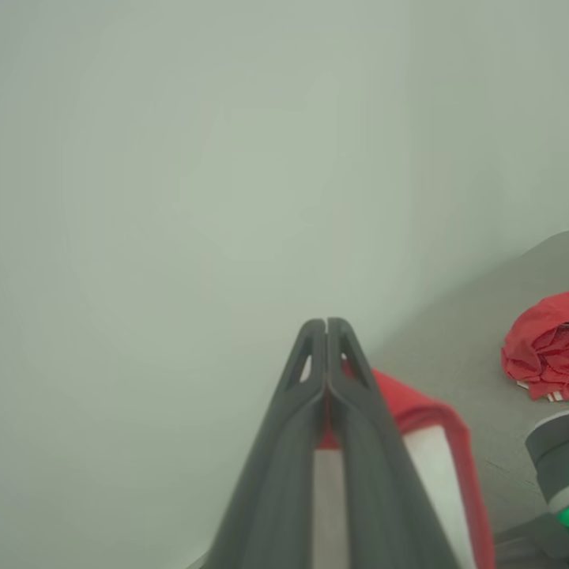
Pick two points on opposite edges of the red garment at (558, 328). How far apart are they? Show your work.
Real size ≈ 13.3 cm
Endpoints: (557, 391), (559, 294)
Size in the image = √((559 − 557)² + (391 − 294)²) = 97 px
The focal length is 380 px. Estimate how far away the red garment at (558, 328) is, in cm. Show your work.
Distance from the camera = focal length × real size / size in the image = 380 × 13.3 / 97 = 52.1 cm
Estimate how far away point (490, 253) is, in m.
1.271
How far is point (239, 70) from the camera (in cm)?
58.9
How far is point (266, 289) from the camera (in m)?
0.717
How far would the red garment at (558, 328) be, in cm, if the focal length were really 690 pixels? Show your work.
Distance from the camera = focal length × real size / size in the image = 690 × 13.3 / 97 = 94.6 cm
